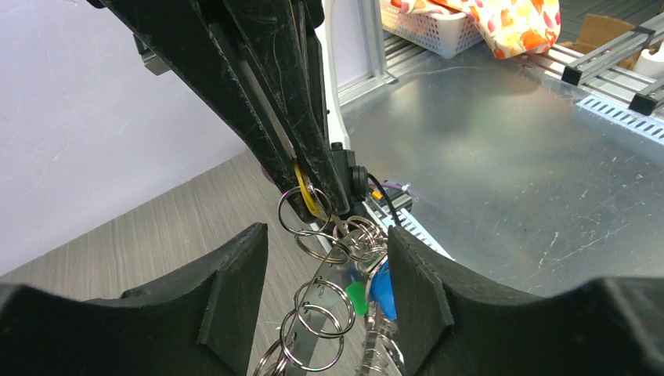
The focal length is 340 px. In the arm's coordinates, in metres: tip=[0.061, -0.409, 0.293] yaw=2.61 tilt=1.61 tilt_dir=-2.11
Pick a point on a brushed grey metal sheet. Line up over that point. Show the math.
Brushed grey metal sheet: pixel (535, 179)
Going straight down, the gripper lands at: (326, 230)
Gap right in the picture: about 0.222 m
Gap up in the picture: about 0.240 m
Picture right, in the arm's axes = (cos(yaw), sin(yaw)) = (cos(2.61), sin(2.61)) = (-0.862, 0.507)
Picture up, in the arm's axes = (-sin(yaw), cos(yaw)) = (-0.507, -0.862)
Move = gap right * picture right + gap up * picture up = 0.222 * (-0.862, 0.507) + 0.240 * (-0.507, -0.862) = (-0.313, -0.094) m
New position = tip + move = (0.061, -0.409) + (-0.313, -0.094) = (-0.252, -0.503) m
Length of the move = sqrt((-0.313)^2 + (-0.094)^2) = 0.327 m
Lined up before the move (within 0.02 m)? 0.327 >= 0.02, so no
